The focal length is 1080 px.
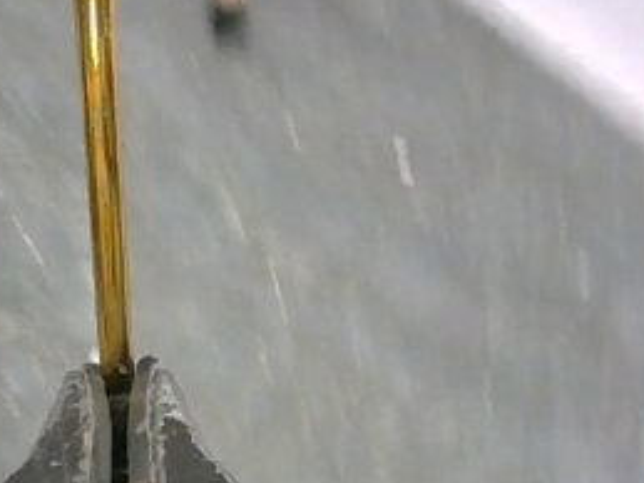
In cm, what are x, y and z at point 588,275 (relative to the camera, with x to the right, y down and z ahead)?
(12.2, 1.6, 53.4)

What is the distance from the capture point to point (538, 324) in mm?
498

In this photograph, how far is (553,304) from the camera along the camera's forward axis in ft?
1.68

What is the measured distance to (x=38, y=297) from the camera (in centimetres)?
41.9

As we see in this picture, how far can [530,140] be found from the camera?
23.79 inches

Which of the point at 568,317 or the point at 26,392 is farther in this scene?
the point at 568,317

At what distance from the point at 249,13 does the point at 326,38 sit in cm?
4.6

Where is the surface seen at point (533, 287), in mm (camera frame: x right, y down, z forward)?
(94, 22, 516)

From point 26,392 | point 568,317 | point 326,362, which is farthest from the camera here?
point 568,317

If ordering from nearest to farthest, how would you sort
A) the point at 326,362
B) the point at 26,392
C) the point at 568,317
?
the point at 26,392 < the point at 326,362 < the point at 568,317

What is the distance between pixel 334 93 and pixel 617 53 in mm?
170

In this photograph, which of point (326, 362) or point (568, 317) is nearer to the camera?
point (326, 362)

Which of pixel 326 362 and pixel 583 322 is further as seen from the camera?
pixel 583 322

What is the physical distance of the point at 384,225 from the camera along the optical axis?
51.6cm

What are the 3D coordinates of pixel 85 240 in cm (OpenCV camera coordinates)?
(-10.1, 0.0, 45.0)

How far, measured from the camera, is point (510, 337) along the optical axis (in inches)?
19.19

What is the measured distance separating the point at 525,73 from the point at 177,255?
0.920ft

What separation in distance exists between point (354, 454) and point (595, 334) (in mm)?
146

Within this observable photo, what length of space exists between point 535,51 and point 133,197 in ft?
0.98

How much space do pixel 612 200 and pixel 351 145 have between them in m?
0.14

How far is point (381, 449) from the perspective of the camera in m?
0.42

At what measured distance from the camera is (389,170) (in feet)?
1.80

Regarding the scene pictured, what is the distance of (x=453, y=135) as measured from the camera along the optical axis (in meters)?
0.59
